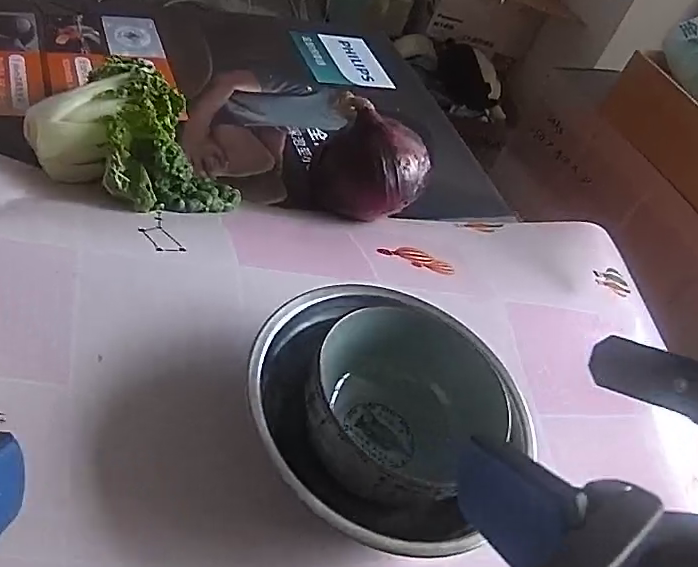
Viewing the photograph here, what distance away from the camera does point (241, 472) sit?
1.266 feet

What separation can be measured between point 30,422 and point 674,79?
1062mm

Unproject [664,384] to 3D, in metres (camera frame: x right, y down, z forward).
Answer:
(0.108, 0.034, 0.238)

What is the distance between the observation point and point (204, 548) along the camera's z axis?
34.8 cm

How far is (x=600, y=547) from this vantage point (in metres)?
0.083

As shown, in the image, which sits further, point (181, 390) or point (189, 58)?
point (189, 58)

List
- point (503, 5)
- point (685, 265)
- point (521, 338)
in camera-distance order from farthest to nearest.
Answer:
point (503, 5) > point (685, 265) > point (521, 338)

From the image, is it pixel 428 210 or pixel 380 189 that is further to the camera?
pixel 428 210

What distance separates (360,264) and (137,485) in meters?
0.240

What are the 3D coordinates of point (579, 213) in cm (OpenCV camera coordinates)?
(37.3, -11.0, 116.1)

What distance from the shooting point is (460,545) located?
35.1cm

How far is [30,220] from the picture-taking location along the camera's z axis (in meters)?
0.449

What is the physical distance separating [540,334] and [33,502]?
15.05 inches

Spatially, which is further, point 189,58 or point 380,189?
point 189,58

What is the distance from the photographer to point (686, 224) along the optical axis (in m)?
1.012

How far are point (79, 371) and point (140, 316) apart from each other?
0.054 meters

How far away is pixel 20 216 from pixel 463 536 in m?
0.332

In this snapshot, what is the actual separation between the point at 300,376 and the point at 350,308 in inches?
2.32

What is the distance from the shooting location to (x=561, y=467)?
47.7 cm

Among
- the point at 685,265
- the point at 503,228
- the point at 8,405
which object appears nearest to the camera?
the point at 8,405

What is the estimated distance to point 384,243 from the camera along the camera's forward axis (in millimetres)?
580

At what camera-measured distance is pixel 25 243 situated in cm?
43.0

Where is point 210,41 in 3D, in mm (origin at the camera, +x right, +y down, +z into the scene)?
(-144, -259, 761)
